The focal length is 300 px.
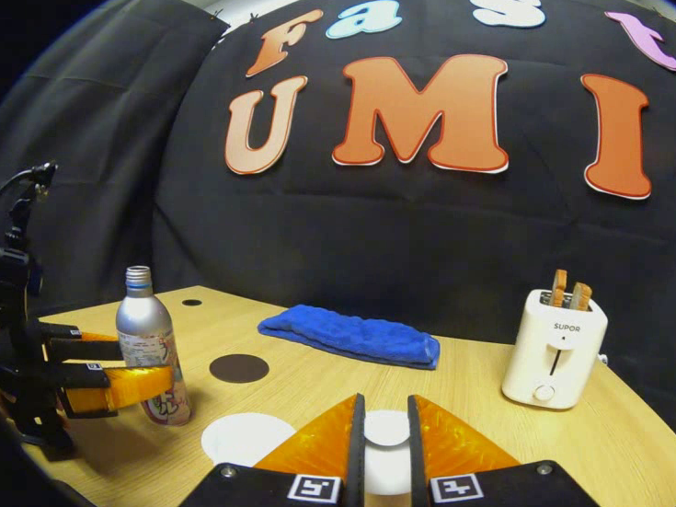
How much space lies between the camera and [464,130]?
1.557ft

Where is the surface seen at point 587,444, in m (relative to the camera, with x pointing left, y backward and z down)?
(-0.277, -0.171, 0.252)

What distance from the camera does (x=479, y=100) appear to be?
446 millimetres

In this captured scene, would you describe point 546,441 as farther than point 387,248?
No

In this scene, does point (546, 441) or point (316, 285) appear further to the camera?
point (316, 285)

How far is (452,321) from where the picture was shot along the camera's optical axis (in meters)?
0.56

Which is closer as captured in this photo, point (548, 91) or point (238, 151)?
point (548, 91)

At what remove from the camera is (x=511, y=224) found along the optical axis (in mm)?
461

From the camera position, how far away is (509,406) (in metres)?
0.30

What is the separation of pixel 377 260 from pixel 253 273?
379 mm

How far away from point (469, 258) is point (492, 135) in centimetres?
27.2

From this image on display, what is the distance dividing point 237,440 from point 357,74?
2.555 ft

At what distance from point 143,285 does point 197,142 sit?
2.947 ft

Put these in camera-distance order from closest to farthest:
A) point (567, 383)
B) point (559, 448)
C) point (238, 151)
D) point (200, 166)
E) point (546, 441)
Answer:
point (559, 448) < point (546, 441) < point (567, 383) < point (238, 151) < point (200, 166)

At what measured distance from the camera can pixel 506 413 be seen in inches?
11.27

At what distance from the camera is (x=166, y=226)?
974 millimetres

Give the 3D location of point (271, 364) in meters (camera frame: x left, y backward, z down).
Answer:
(0.115, -0.447, 0.205)

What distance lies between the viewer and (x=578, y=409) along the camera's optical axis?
0.25m

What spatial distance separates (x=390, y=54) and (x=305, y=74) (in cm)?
24.6

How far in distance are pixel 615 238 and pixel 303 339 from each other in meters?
0.64

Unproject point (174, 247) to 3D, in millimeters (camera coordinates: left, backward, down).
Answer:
(609, -967, -35)

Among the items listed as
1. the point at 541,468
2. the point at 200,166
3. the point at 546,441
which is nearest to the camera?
the point at 541,468

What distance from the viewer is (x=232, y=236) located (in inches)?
33.14
